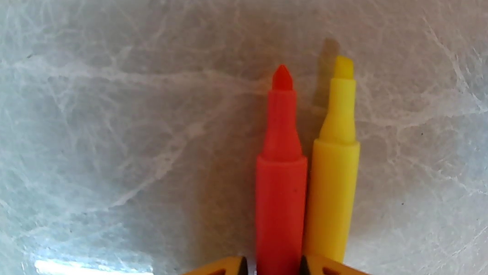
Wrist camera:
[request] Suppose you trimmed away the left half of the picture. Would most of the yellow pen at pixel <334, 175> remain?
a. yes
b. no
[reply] a
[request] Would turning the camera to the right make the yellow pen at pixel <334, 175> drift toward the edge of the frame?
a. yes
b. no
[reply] b
